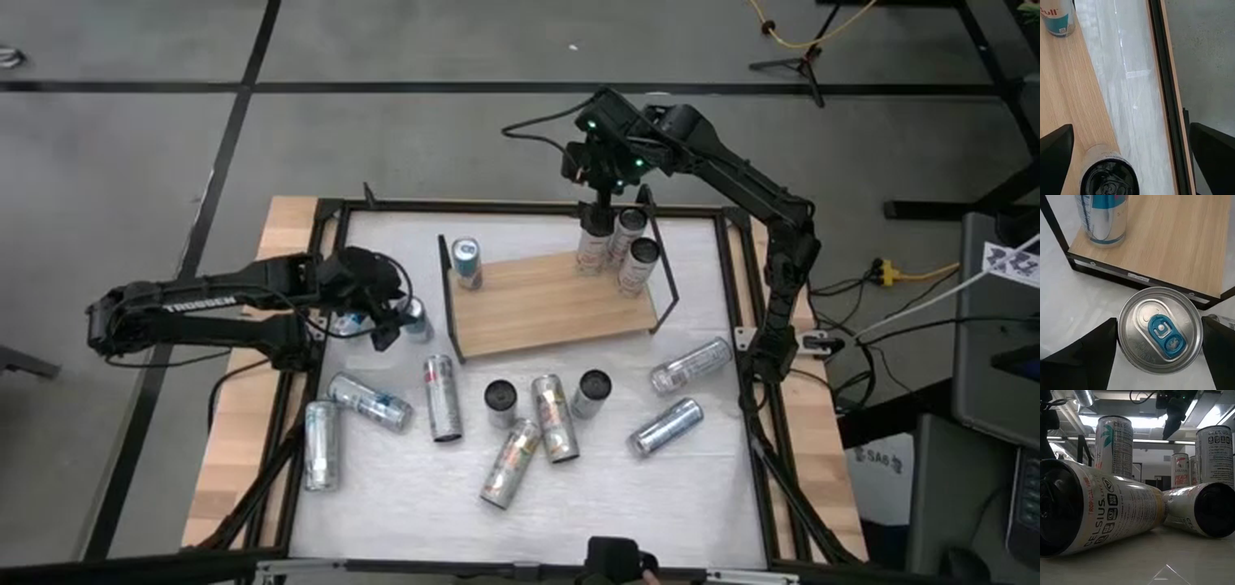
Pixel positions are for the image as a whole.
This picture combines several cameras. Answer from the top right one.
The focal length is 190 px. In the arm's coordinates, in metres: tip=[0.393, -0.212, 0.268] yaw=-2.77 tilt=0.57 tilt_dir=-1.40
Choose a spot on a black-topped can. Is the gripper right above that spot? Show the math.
Black-topped can: at (1108, 184)
Where the gripper would land: (1102, 139)
Gap right in the image ≈ -0.006 m (as if seen from straight overhead; perspective puts the point's pixel right of the landing spot)
Gap up in the image ≈ -0.041 m
Image right, in the arm's axes = (cos(yaw), sin(yaw)) = (cos(-2.77), sin(-2.77)) = (-0.932, -0.363)
Image up, in the arm's axes = (-sin(yaw), cos(yaw)) = (0.363, -0.932)
Move = gap right × image right + gap up × image up = -0.006 × (-0.932, -0.363) + (-0.041) × (0.363, -0.932) = (-0.009, 0.040) m
Goal = tip + move = (0.393, -0.212) + (-0.009, 0.040) = (0.384, -0.172) m
Distance to move = √((-0.009)² + 0.040²) = 0.041 m
Lined up (within 0.02 m)? 0.041 ≥ 0.02, so no
